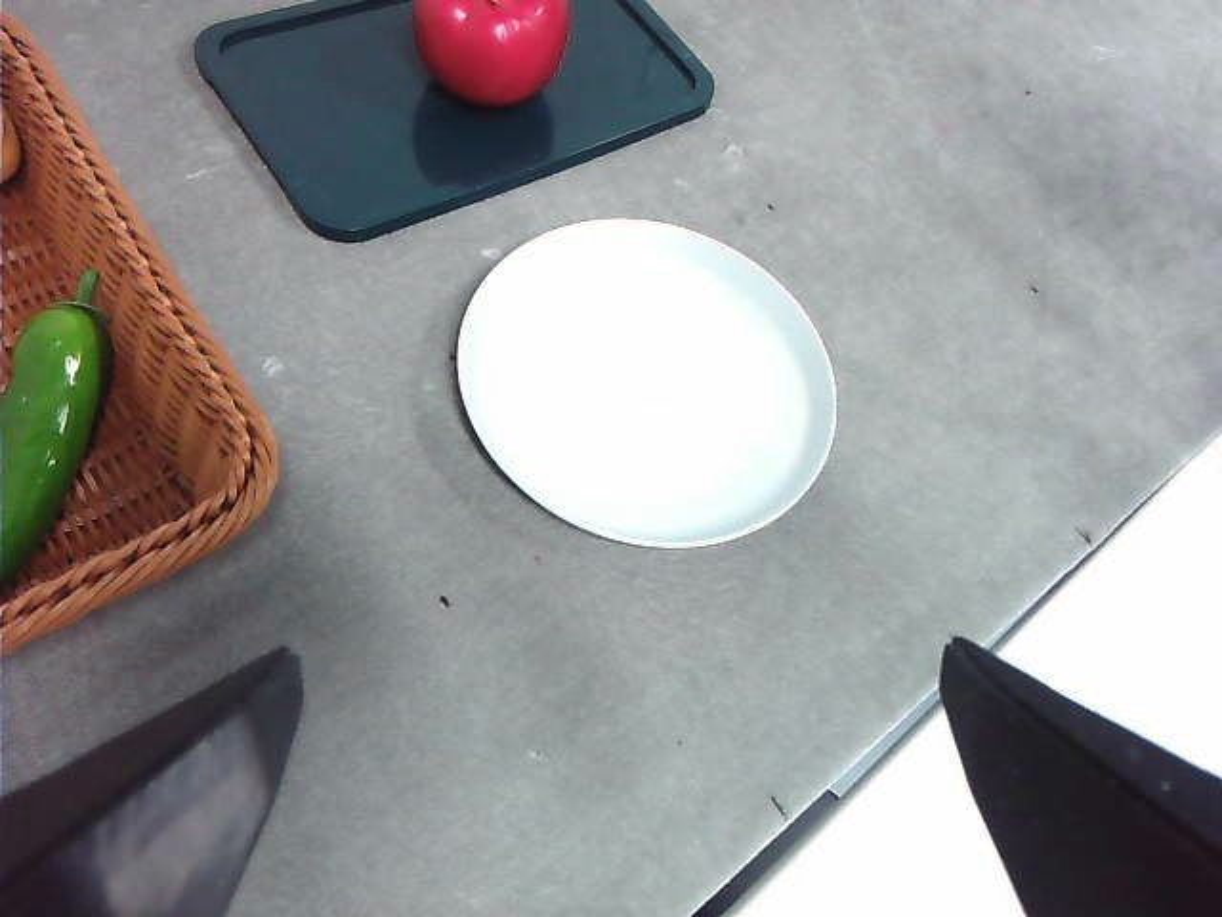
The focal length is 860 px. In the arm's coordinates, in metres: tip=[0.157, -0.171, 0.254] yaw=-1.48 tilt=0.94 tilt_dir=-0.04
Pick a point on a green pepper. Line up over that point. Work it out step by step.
Green pepper: at (42, 430)
Spot straight below the gripper: (517, 884)
Offset right in the picture ≈ -0.189 m
Offset up in the picture ≈ 0.143 m
Picture right, in the arm's axes = (cos(yaw), sin(yaw)) = (cos(-1.48), sin(-1.48)) = (0.091, -0.996)
Picture up, in the arm's axes = (-sin(yaw), cos(yaw)) = (0.996, 0.091)
Move = offset right × picture right + offset up × picture up = -0.189 × (0.091, -0.996) + 0.143 × (0.996, 0.091) = (0.125, 0.201) m
Goal = tip + move = (0.157, -0.171) + (0.125, 0.201) = (0.282, 0.030) m
Distance to move = √(0.125² + 0.201²) = 0.237 m
Lined up before moving (within 0.02 m)? 0.237 ≥ 0.02, so no
